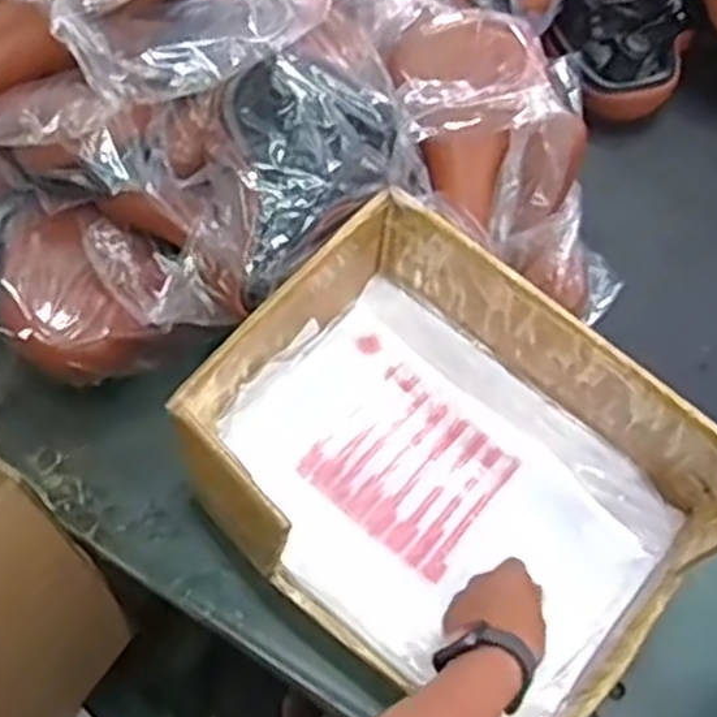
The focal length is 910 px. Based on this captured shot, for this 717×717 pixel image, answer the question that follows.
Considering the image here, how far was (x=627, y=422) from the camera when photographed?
2.717 ft

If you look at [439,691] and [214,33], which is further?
[214,33]

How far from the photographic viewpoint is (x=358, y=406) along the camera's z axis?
93.7 centimetres

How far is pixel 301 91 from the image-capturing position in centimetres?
79.4

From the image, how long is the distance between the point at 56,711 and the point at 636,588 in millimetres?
919

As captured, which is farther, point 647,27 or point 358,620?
point 647,27

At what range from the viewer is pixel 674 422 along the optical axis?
2.536 feet

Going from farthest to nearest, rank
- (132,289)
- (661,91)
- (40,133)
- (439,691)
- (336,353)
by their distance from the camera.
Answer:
(661,91), (336,353), (132,289), (40,133), (439,691)

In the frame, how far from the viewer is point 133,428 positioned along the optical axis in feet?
3.071

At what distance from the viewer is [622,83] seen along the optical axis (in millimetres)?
1089

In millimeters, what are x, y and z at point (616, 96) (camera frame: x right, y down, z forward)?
(307, -311, 1083)

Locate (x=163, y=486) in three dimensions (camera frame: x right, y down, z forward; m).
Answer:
(-0.198, 0.129, 0.927)

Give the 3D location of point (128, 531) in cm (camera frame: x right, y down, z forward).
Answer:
(-22.6, 17.0, 90.0)

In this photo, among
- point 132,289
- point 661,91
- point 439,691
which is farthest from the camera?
point 661,91

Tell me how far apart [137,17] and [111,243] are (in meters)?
0.213

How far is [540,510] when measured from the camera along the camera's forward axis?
88.9 cm

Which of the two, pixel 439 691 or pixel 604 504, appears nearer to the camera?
pixel 439 691

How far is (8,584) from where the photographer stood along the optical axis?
50.52 inches

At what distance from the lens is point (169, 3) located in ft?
2.645

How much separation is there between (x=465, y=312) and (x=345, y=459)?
18.8 centimetres

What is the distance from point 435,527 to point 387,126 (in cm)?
38.3

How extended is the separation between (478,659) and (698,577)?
356 mm

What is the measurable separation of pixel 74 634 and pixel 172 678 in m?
0.246
